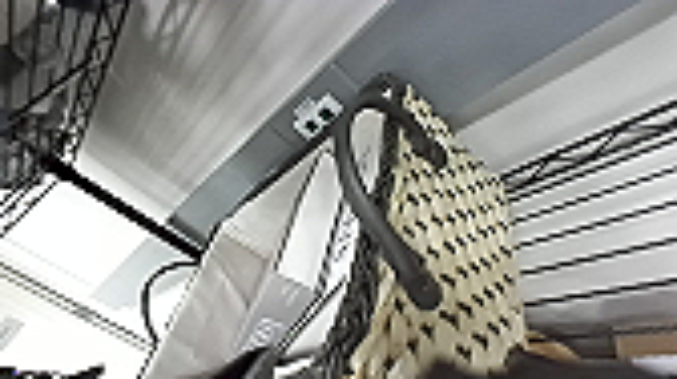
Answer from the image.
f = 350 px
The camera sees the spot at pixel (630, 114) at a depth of 14 in.
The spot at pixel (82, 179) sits 26 in from the camera.
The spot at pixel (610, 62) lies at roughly 13 in from the camera.
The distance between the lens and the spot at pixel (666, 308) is 18 in.
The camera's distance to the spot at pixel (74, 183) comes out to 26 in.
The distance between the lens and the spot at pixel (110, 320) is 98 in.
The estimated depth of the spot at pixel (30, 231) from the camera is 46 in.
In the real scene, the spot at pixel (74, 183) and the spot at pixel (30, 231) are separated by 28 in, point to point.
